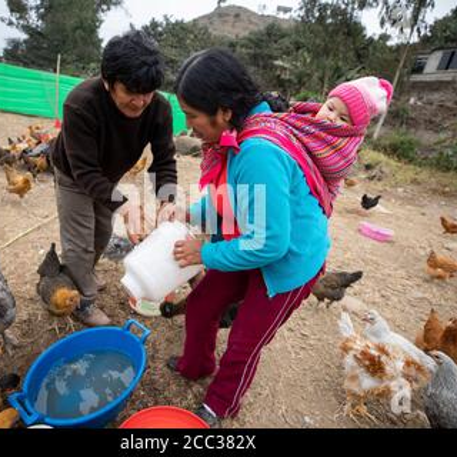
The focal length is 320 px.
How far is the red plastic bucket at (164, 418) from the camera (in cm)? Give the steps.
Edges: (119, 426), (209, 425)
Physical size ≈ 40.4 cm
Apparent size = √((209 - 119)² + (426 - 425)²) = 90 px
Depth = focal length · physical size / apparent size = 320 · 40.4 / 90 = 143.6 cm
